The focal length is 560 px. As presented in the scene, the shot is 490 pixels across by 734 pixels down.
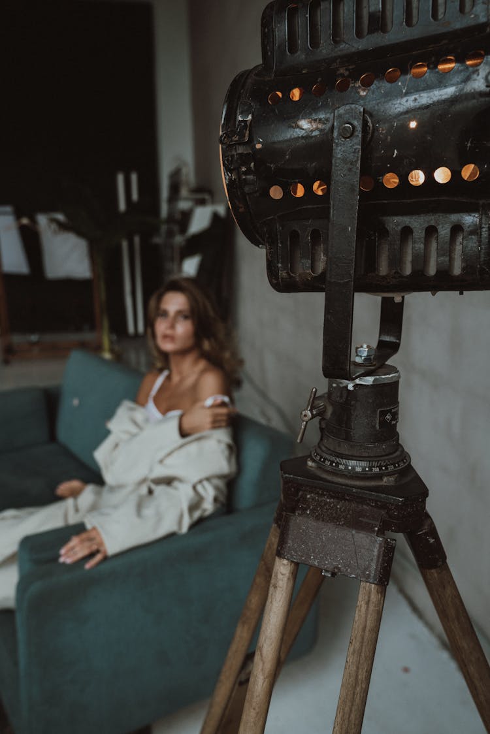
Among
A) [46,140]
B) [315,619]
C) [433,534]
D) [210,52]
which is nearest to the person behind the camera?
[433,534]

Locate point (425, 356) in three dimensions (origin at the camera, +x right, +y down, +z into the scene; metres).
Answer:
(0.57, -0.03, 1.78)

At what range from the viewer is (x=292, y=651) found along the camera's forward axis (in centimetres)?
161

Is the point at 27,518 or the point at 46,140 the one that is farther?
the point at 46,140

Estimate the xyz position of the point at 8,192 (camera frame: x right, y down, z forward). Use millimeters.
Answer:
(-2526, -1857, 6023)

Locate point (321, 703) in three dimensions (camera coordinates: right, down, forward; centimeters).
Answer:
(21, 94, 157)

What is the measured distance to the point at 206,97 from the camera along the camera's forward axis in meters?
5.23

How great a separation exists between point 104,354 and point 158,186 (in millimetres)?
2550

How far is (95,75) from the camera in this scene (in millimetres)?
6000

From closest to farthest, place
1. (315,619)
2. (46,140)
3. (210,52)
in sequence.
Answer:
1. (315,619)
2. (210,52)
3. (46,140)

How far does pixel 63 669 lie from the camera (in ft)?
4.16

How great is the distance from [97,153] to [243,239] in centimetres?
286

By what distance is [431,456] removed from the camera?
1.79 meters

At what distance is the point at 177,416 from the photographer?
165 centimetres

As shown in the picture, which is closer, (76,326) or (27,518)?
(27,518)

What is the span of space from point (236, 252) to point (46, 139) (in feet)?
9.66

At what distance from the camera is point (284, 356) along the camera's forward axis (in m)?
3.46

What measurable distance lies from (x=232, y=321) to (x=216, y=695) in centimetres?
412

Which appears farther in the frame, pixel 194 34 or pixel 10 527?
pixel 194 34

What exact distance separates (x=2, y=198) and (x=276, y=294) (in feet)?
13.1

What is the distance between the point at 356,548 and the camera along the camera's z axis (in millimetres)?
706

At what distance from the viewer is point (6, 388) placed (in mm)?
4598

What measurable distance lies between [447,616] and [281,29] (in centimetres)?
79
